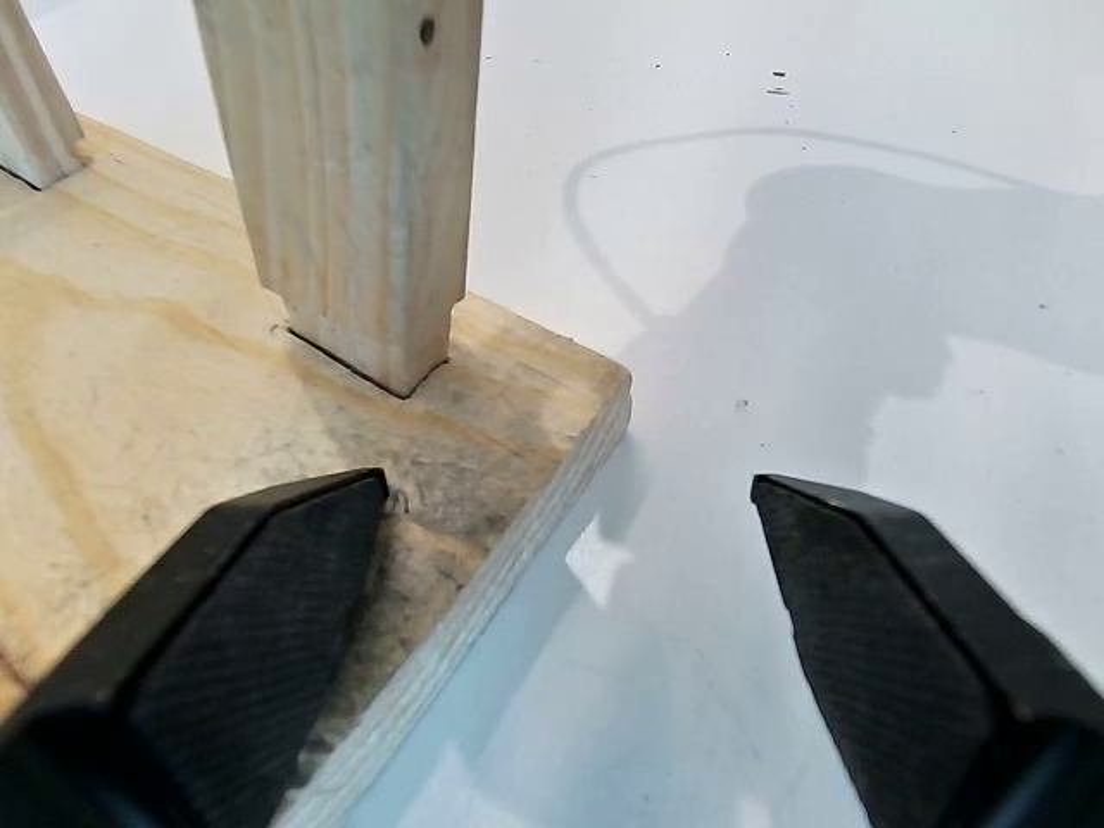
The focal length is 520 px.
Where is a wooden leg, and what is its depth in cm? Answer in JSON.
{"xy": [347, 99], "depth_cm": 8.0}
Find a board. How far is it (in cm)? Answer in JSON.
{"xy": [163, 395], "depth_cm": 11.3}
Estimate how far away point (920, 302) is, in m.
0.168
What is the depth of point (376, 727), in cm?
8.8
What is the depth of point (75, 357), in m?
0.116
